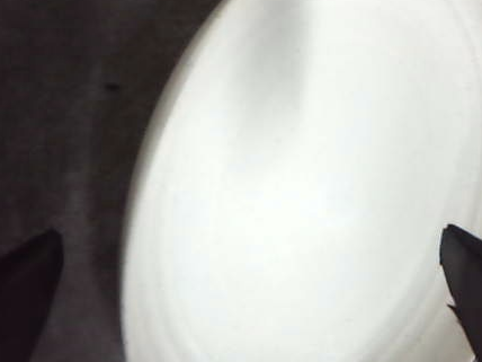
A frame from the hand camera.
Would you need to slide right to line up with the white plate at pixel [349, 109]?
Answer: Yes.
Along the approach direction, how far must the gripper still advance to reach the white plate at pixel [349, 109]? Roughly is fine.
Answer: ~8 centimetres.
